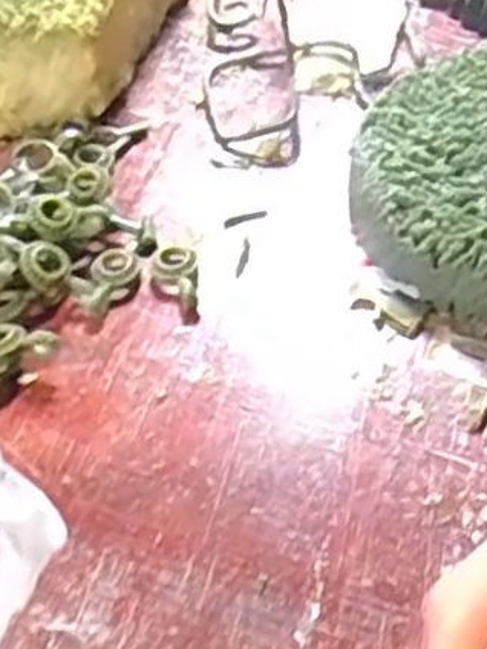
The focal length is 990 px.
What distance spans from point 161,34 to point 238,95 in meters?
0.048

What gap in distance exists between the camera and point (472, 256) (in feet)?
0.846

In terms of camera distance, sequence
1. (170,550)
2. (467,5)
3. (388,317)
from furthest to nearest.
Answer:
(467,5) → (388,317) → (170,550)

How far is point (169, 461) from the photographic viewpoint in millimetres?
250

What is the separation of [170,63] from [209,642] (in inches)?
8.54

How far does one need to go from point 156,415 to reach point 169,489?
0.075ft

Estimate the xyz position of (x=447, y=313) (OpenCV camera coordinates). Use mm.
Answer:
(56, -3, 269)

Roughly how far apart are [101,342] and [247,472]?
0.198ft

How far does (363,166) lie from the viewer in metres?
0.284

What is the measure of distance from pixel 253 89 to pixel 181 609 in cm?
19.2

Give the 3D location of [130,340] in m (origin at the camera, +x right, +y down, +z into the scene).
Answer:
(-0.031, 0.005, 0.277)

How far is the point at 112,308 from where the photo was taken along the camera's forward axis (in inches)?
11.23

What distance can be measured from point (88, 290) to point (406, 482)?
0.351ft

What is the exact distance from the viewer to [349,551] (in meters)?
0.228

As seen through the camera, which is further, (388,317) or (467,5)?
(467,5)

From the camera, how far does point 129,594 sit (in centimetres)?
22.7

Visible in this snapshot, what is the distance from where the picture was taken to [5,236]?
0.918 ft

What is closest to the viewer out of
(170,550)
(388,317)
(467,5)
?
(170,550)

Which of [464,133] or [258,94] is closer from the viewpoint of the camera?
[464,133]

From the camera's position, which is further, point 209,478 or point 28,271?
point 28,271

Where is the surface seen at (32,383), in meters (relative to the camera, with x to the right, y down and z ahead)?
(-0.057, 0.016, 0.272)

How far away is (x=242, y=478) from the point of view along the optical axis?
0.803ft

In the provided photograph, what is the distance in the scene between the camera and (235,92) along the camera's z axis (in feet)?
1.135
